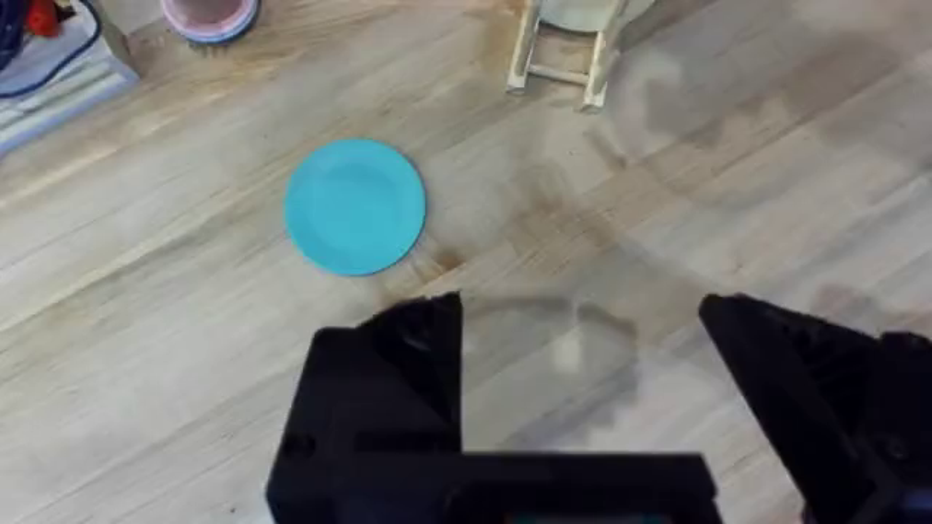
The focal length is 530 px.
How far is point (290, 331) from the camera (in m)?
0.425
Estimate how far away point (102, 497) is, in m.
0.402
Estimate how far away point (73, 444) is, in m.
0.407
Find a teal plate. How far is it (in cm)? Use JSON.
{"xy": [354, 198], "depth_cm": 43.8}
